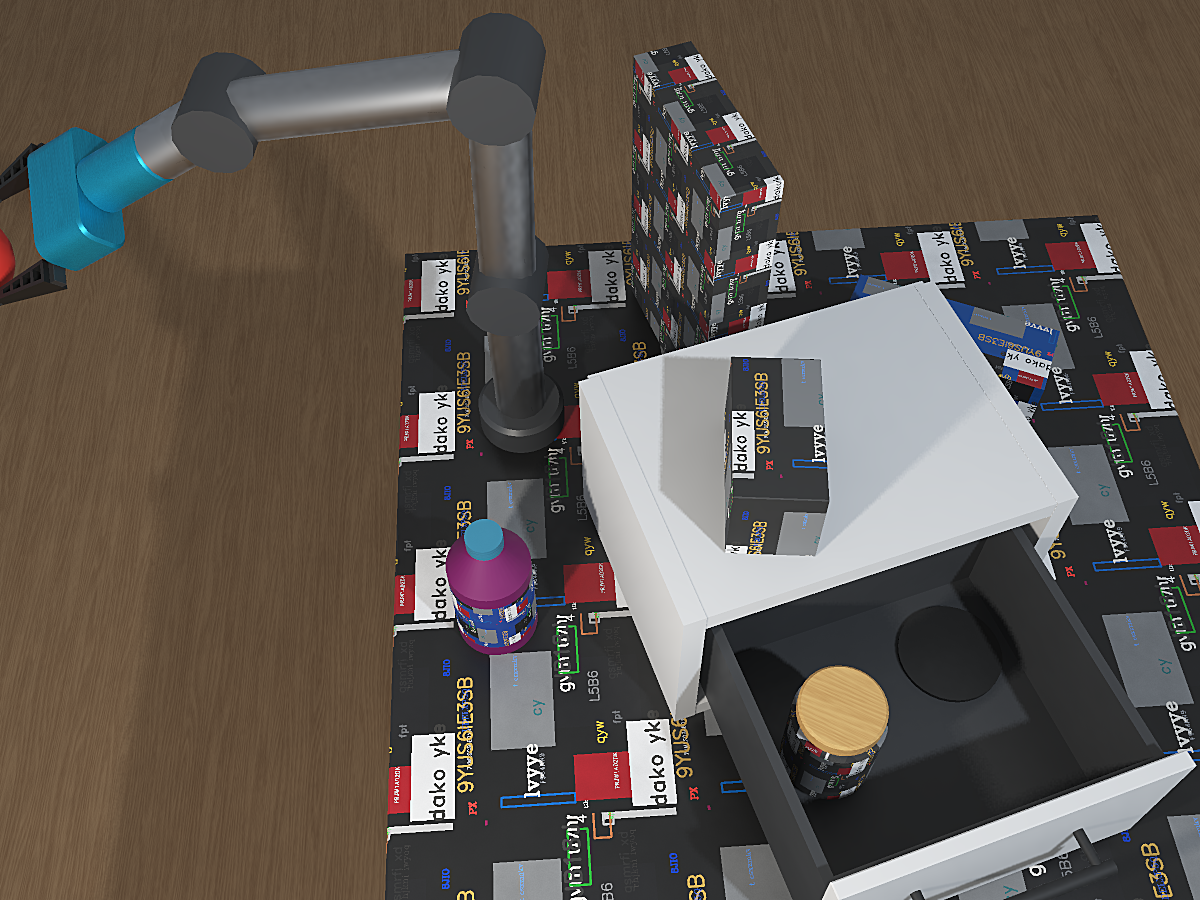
I want to know how far the box @ x=775, y=457 is from the camera. Tell me briefly.
0.877 metres, roughly.
Does the gap between the lens and the coaster @ x=949, y=654 exceed 0.6 metres?
yes
How much distance separates the camera from the jar @ x=834, y=732? Tell me briefly.
About 0.896 metres.
Find the depth of the point at x=1022, y=512. Tell me briefly.
Around 0.939 metres.
Can you tell how far the point at x=1161, y=7 is from the camera? Tell me briefly.
Roughly 2.889 metres from the viewpoint.
